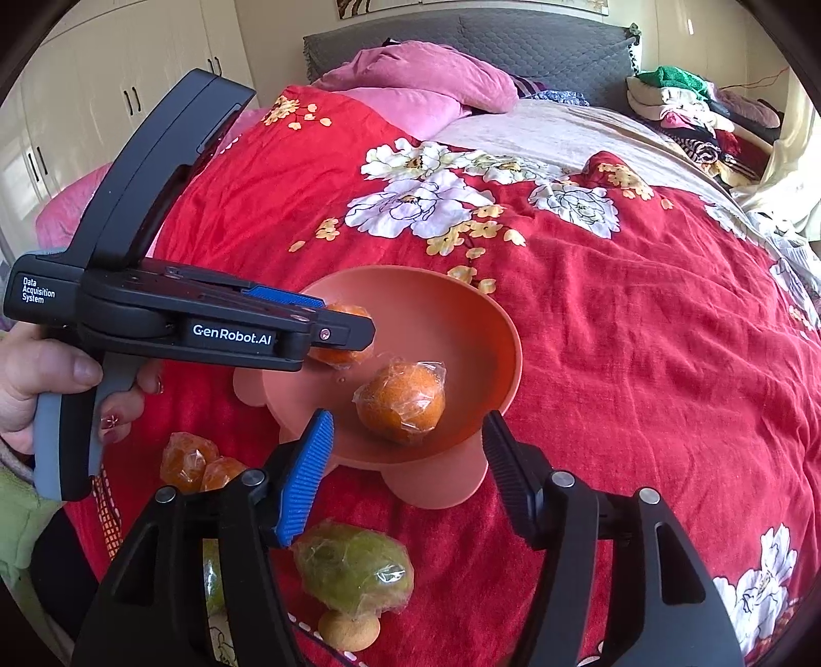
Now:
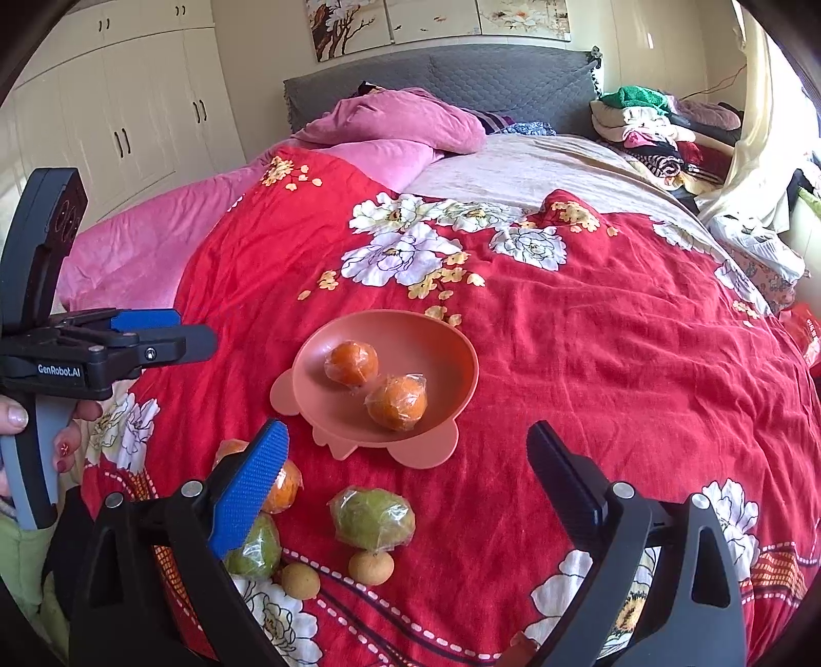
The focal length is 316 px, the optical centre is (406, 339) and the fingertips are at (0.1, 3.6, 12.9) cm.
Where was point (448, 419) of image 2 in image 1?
[474, 436]
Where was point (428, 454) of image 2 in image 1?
[440, 490]
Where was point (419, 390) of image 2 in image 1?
[435, 388]
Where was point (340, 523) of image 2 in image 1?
[308, 574]
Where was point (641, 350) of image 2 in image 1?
[714, 352]
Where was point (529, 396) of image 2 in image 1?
[586, 403]
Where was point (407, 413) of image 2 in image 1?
[415, 423]
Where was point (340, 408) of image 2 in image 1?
[319, 402]
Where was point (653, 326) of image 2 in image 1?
[725, 322]
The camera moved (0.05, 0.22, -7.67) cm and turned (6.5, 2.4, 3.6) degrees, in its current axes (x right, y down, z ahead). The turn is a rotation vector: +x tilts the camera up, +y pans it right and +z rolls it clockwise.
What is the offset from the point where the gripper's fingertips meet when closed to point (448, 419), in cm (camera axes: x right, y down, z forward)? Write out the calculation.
Match in image 1: (474, 436)
Lens distortion: small
Corrected for the turn = (474, 436) rotated by (-6.5, -2.4, -3.6) degrees = (470, 471)
Shift in y = 471 − 419 = 52 px
Pixels from centre = 471 − 339 = 132 px
Depth = (focal length × move down − pixels from centre × move ahead) ÷ shift = (316 × 0.22 − 132 × (-7.67)) ÷ 52 = (69.52 − (-1012.44)) ÷ 52 = 1081.96 ÷ 52 = 20.8 cm
Right of the camera ≈ 2.9 cm
Down from the camera ≈ 5.4 cm
Offset = (right, down, depth) − fingertips = (2.9, 5.4, 20.8) − (0.1, 3.6, 12.9) = (2.8, 1.8, 7.9) cm
Would the fingertips close on that exact spot? no
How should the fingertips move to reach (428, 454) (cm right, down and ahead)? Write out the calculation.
Match in image 1: (440, 490)
Lens distortion: small
Corrected for the turn = (440, 490) rotated by (-6.5, -2.4, -3.6) degrees = (440, 534)
Shift in y = 534 − 454 = 80 px
Pixels from centre = 534 − 339 = 195 px
Depth = (focal length × move down − pixels from centre × move ahead) ÷ shift = (316 × 0.22 − 195 × (-7.67)) ÷ 80 = (69.52 − (-1495.65)) ÷ 80 = 1565.17 ÷ 80 = 19.6 cm
Right of the camera ≈ 1.5 cm
Down from the camera ≈ 7.6 cm
Offset = (right, down, depth) − fingertips = (1.5, 7.6, 19.6) − (0.1, 3.6, 12.9) = (1.4, 4.0, 6.7) cm
Would the fingertips close on that exact spot? no
